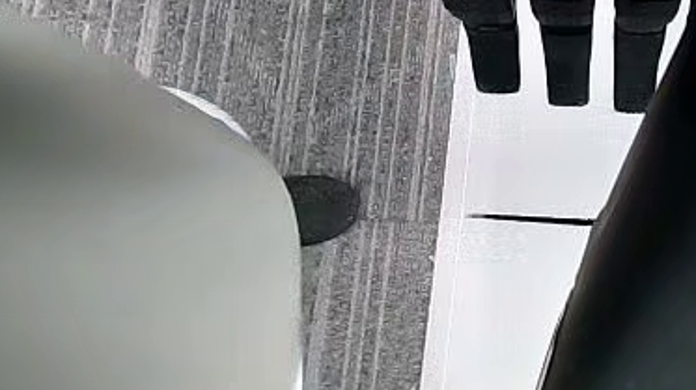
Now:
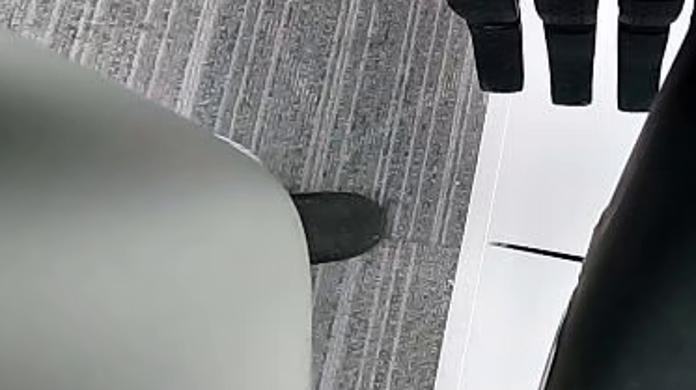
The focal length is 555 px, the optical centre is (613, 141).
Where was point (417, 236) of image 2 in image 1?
[393, 214]
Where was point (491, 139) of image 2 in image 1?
[461, 112]
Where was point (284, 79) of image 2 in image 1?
[239, 63]
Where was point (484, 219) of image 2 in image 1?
[460, 191]
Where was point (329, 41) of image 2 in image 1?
[283, 21]
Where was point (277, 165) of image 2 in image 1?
hidden
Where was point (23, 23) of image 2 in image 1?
out of view
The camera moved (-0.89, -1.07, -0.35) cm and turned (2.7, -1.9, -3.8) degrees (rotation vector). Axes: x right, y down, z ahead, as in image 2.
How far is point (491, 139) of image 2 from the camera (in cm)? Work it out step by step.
Match in image 1: (461, 112)
Lens distortion: small
Without the rotation = (461, 112) rotated by (-2.7, 1.9, 3.8) degrees = (482, 129)
Shift in y = 129 - 139 = -10 px
Pixels from centre = 129 - 141 = -12 px
Depth = (focal length · move down - pixels from centre · move ahead) / shift = (555 · (-1.07) - (-12) · (-0.35)) / (-10) = (-593.85 - 4.2) / (-10) = -598.05 / (-10) = 59.8 cm
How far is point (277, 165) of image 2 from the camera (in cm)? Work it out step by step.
Match in image 1: hidden, so can't triangulate
Depth by eye ≈ 53.8 cm
